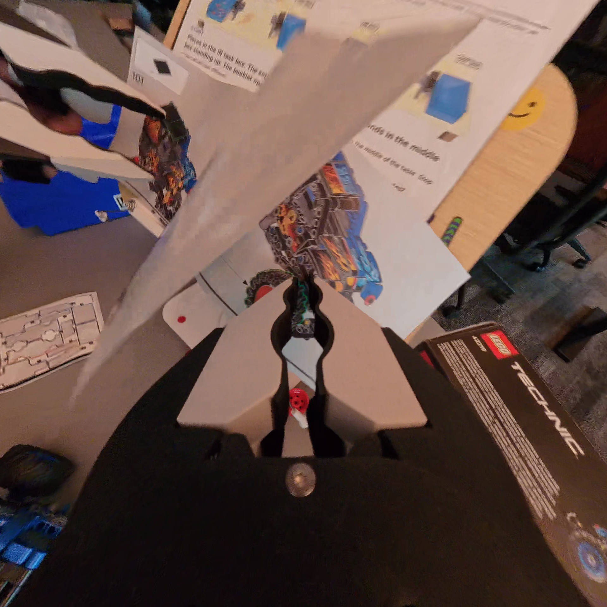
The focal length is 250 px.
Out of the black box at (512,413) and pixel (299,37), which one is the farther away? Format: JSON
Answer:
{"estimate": "black box at (512,413)"}
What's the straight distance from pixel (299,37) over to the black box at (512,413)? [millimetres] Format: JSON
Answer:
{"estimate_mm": 251}
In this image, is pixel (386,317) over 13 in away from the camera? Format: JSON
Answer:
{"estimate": false}
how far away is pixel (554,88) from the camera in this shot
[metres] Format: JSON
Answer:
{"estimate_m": 0.145}
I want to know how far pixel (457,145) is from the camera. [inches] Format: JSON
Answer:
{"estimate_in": 6.2}
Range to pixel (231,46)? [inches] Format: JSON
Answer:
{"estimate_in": 8.4}
